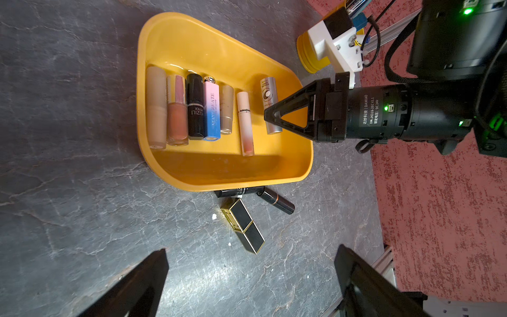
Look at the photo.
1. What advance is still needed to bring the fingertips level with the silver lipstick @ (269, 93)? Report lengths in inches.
around 8.1 in
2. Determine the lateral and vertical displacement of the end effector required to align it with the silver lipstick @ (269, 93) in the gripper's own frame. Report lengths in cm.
right: 2.6 cm, up: 4.9 cm
